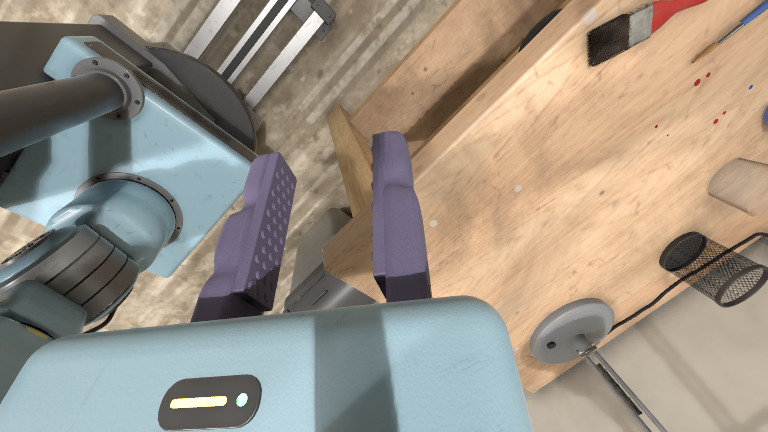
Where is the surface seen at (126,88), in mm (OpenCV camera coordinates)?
(-386, -191, 469)

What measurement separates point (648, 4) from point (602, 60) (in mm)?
60

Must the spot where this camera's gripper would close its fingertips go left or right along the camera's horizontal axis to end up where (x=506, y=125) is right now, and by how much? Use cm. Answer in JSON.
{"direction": "right", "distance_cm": 14.5}

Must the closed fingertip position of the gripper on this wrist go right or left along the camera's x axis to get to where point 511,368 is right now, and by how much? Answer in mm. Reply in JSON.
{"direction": "right", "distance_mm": 24}

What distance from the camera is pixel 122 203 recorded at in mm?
490

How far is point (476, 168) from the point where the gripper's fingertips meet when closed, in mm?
291

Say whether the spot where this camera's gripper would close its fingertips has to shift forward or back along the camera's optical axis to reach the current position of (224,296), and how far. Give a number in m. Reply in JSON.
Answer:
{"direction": "back", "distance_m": 0.034}

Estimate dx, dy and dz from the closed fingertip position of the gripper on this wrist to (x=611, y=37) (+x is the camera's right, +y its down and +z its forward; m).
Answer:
(0.240, -0.162, 0.209)

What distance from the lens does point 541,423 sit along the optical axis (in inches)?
26.60

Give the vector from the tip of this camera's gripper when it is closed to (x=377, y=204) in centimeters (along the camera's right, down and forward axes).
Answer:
(0.1, 2.1, -2.6)

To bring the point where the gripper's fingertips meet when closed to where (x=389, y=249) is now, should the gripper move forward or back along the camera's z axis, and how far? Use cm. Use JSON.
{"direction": "back", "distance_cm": 3.6}

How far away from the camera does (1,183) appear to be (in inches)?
20.42

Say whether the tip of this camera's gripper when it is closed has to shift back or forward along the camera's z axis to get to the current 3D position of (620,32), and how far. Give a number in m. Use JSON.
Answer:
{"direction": "forward", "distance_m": 0.208}

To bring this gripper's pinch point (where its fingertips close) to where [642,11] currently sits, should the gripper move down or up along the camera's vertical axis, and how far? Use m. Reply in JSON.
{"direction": "up", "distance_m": 0.184}

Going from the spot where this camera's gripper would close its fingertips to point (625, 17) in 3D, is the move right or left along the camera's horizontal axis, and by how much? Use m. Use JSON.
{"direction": "right", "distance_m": 0.248}

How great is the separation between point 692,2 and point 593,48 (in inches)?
4.37

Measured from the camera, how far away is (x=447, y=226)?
1.367 ft

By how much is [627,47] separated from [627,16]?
0.03 m

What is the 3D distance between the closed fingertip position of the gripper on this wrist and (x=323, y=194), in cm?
122.6

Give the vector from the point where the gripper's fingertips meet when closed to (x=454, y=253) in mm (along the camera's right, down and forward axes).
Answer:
(103, 77, 327)
